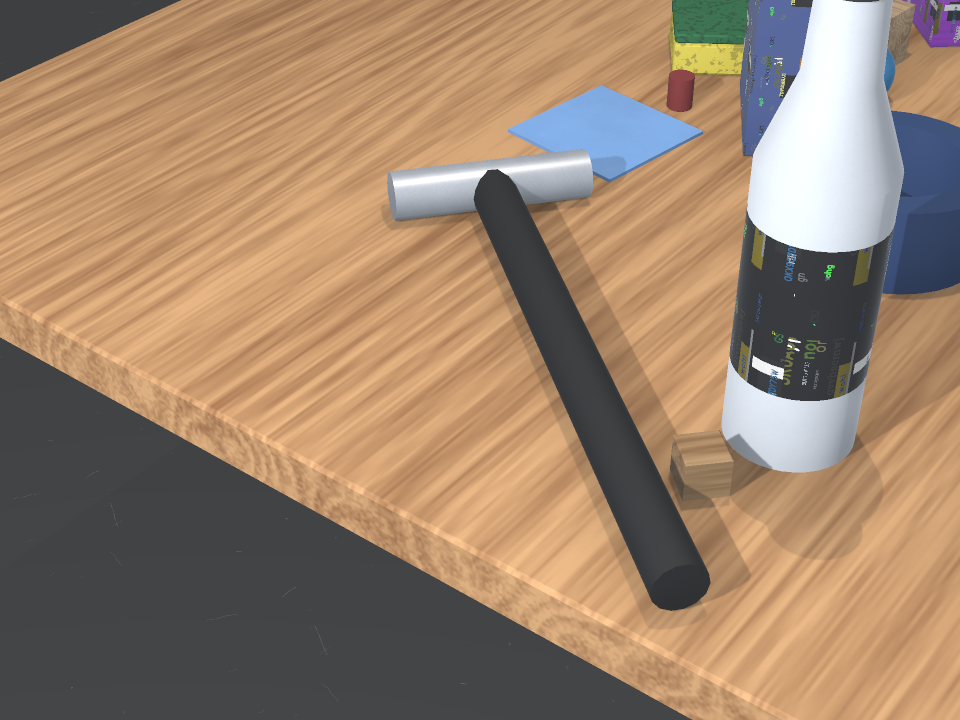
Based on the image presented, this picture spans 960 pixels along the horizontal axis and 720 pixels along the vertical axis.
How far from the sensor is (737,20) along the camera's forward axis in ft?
3.278

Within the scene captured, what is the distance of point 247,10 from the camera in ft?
3.534

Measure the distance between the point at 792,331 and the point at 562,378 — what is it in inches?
4.51

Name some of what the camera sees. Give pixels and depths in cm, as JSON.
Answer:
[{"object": "tile", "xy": [607, 131], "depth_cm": 93.5}, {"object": "hammer", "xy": [567, 348], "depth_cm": 72.3}]

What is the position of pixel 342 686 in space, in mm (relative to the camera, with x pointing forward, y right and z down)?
(1540, -135, 320)

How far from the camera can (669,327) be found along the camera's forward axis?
0.779 m

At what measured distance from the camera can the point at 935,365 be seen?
0.754m

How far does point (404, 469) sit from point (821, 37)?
0.838 feet

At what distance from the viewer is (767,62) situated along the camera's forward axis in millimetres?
879

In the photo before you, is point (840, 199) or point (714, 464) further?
point (714, 464)

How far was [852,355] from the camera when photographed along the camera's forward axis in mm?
658

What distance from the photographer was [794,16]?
2.825 ft

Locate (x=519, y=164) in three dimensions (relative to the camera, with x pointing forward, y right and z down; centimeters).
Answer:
(85.6, 2.2, -10.6)

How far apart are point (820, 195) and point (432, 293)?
251mm

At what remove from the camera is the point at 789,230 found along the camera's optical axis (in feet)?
2.043

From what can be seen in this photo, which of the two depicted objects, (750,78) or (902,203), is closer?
(902,203)

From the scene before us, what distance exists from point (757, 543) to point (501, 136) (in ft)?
1.195

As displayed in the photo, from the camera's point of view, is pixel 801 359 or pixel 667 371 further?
pixel 667 371
